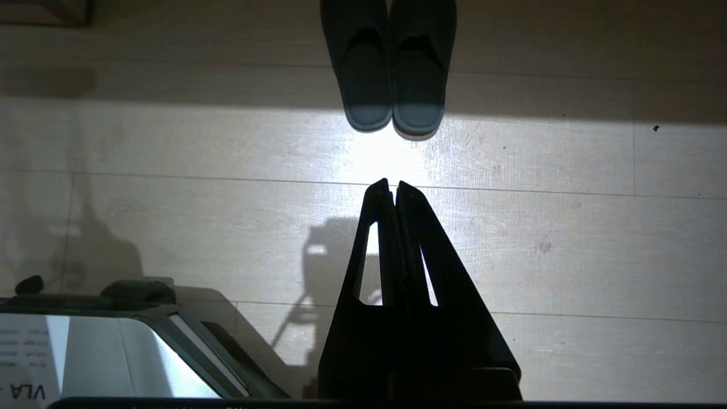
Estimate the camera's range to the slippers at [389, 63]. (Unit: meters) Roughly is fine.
approx. 0.60 m
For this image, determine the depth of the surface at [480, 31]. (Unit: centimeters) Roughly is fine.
approx. 62 cm
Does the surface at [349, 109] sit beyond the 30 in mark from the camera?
no
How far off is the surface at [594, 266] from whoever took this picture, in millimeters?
approx. 585 mm
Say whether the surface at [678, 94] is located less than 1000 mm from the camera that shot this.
yes
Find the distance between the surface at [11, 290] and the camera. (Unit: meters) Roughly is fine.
approx. 0.58 m
